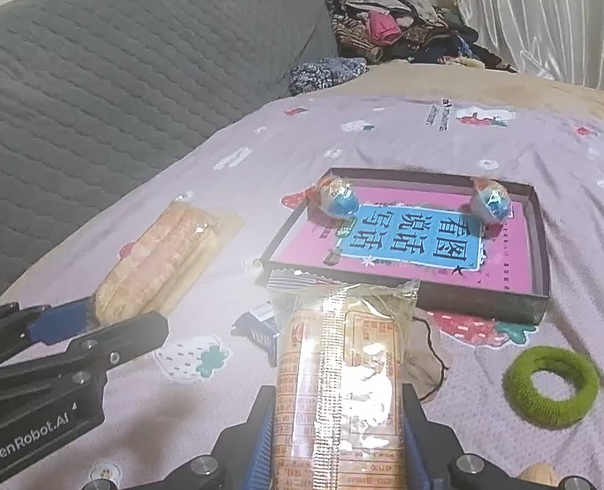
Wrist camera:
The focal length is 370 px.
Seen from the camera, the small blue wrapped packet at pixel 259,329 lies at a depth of 32.7 cm.
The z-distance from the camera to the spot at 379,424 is 8.9 cm.
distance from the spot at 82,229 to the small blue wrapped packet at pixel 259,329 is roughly 52.9 cm
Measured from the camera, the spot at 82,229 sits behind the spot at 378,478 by 56.6 cm.
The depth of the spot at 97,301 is 17.1 cm.
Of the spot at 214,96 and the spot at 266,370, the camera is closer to the spot at 266,370.
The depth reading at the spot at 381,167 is 56.9 cm.
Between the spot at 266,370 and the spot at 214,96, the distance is 91.4 cm.
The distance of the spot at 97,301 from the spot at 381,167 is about 48.6 cm.
